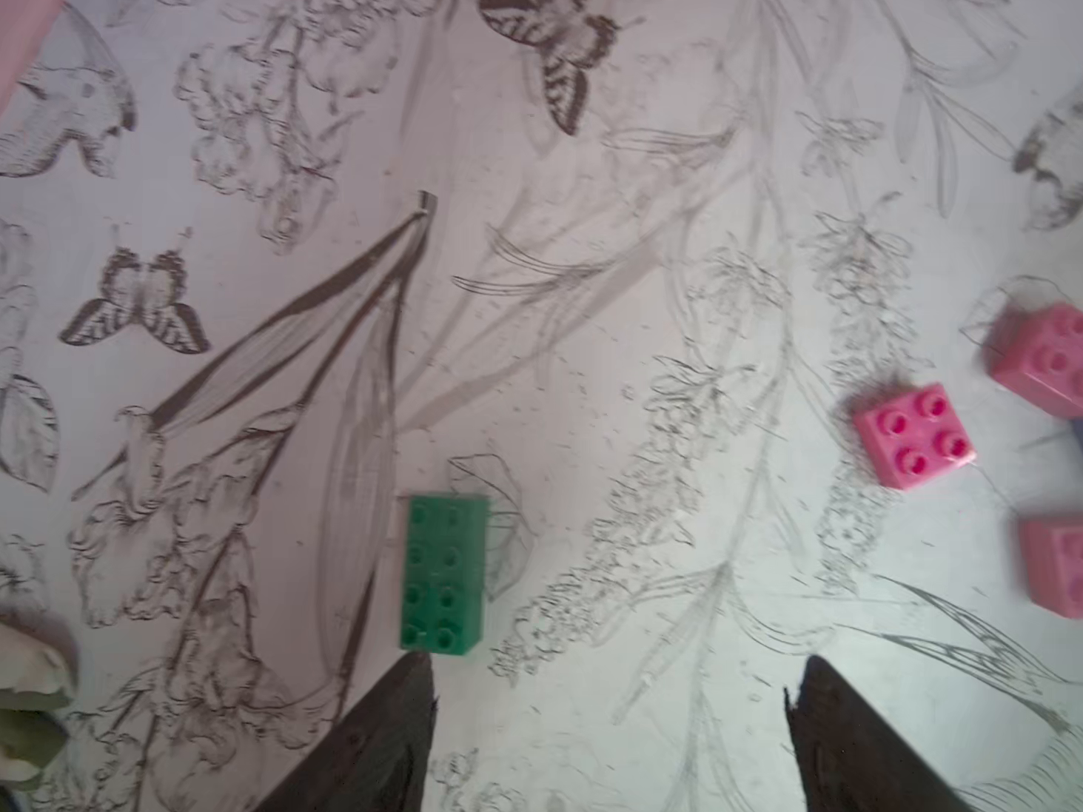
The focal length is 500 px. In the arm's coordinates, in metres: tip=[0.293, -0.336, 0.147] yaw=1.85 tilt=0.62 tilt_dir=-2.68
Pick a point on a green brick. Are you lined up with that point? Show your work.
Green brick: at (444, 553)
Going straight down, the gripper lands at: (656, 562)
Gap right in the image ~ -0.092 m
Gap up in the image ~ 0.006 m
Image right, in the arm's axes = (cos(yaw), sin(yaw)) = (cos(1.85), sin(1.85)) = (-0.276, 0.961)
Image up, in the arm's axes = (-sin(yaw), cos(yaw)) = (-0.961, -0.276)
Move = gap right * image right + gap up * image up = -0.092 * (-0.276, 0.961) + 0.006 * (-0.961, -0.276) = (0.020, -0.090) m
Goal = tip + move = (0.293, -0.336) + (0.020, -0.090) = (0.313, -0.426) m
Length of the move = sqrt(0.020**2 + (-0.090)**2) = 0.092 m
Lined up (within 0.02 m)? 0.092 >= 0.02, so no
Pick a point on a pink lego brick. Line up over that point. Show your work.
Pink lego brick: at (1066, 359)
Going straight down, the gripper lands at: (656, 562)
Gap right in the image ~ 0.166 m
Gap up in the image ~ 0.079 m
Image right, in the arm's axes = (cos(yaw), sin(yaw)) = (cos(1.85), sin(1.85)) = (-0.276, 0.961)
Image up, in the arm's axes = (-sin(yaw), cos(yaw)) = (-0.961, -0.276)
Move = gap right * image right + gap up * image up = 0.166 * (-0.276, 0.961) + 0.079 * (-0.961, -0.276) = (-0.122, 0.138) m
Goal = tip + move = (0.293, -0.336) + (-0.122, 0.138) = (0.171, -0.198) m
Length of the move = sqrt((-0.122)**2 + 0.138**2) = 0.184 m
Lined up to begin with (within 0.02 m)? 0.184 >= 0.02, so no
